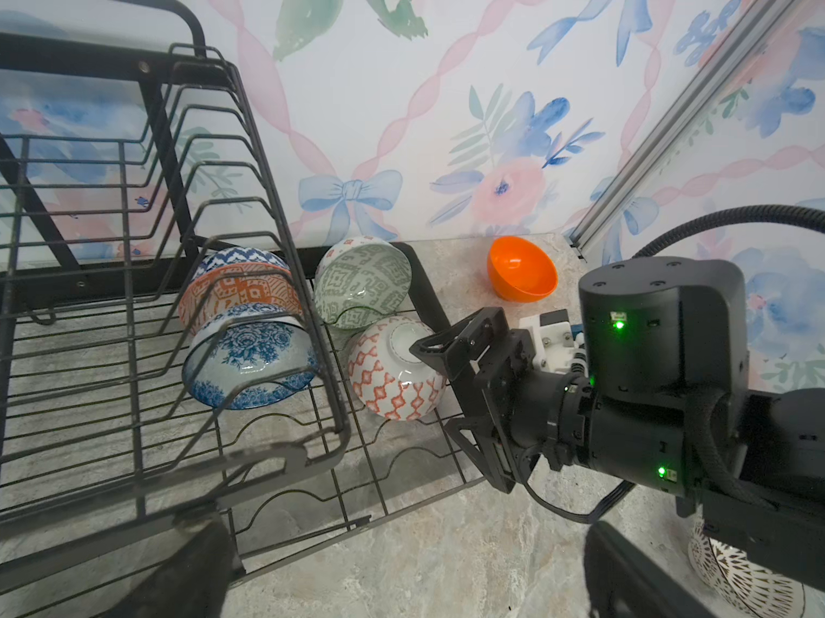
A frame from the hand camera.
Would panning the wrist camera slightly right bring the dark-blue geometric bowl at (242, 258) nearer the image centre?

no

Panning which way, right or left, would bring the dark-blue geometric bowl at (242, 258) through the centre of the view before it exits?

left

